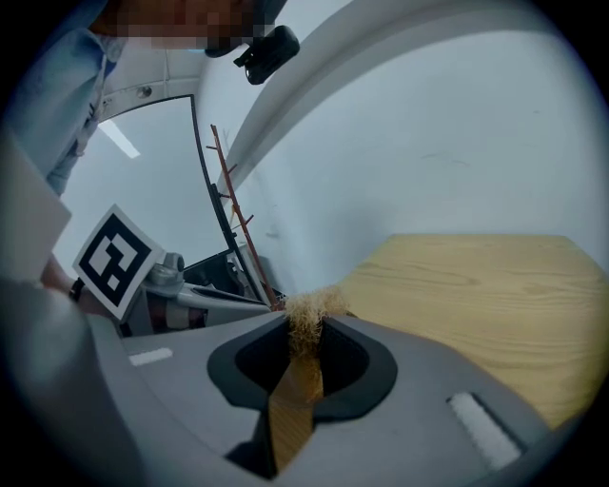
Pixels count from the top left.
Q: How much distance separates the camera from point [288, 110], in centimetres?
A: 54.9 centimetres
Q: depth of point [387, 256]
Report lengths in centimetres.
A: 35.1 centimetres
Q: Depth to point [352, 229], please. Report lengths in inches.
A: 23.3 inches
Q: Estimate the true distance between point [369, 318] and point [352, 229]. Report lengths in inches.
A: 17.3 inches
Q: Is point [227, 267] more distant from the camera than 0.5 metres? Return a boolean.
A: True
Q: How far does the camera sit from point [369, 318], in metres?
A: 0.196 metres
